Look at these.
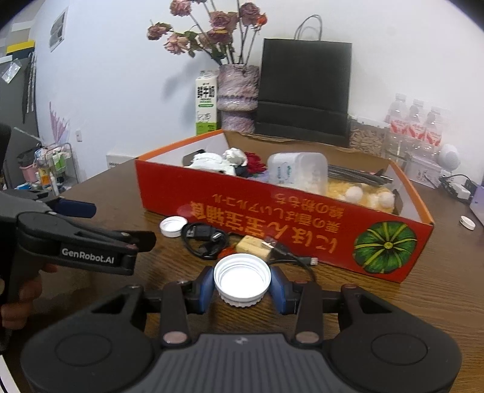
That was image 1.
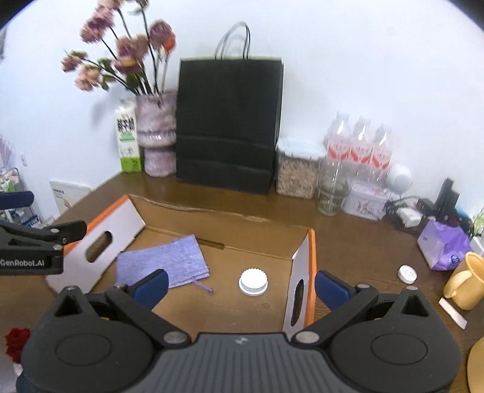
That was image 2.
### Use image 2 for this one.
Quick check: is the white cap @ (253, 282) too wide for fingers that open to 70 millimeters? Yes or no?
No

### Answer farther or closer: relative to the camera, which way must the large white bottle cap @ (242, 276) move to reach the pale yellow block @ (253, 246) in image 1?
Farther

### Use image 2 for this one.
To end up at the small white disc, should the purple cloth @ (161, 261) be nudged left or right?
Right

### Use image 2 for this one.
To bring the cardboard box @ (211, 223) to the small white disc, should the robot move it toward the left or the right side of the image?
Right

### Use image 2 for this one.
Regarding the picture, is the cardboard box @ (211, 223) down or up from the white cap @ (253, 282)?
Up

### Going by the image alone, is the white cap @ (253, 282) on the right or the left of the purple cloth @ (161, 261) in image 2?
Right

